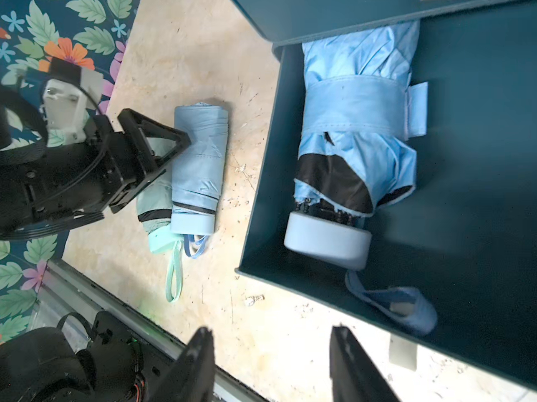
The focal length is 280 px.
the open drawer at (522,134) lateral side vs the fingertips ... right
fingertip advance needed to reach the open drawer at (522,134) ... 7.6 centimetres
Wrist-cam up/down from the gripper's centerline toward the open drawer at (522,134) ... up
